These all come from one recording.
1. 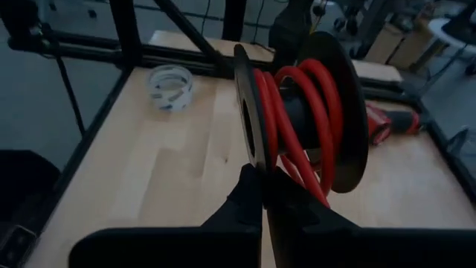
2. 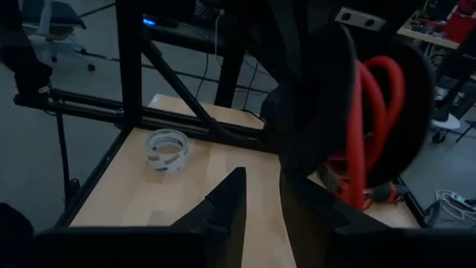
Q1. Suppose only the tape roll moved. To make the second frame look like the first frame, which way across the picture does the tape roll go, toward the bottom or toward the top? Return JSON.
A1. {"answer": "toward the top"}

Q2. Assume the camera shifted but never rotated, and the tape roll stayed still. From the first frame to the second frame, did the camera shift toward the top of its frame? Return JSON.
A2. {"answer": "yes"}

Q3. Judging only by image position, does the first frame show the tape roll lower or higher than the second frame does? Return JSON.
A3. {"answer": "higher"}

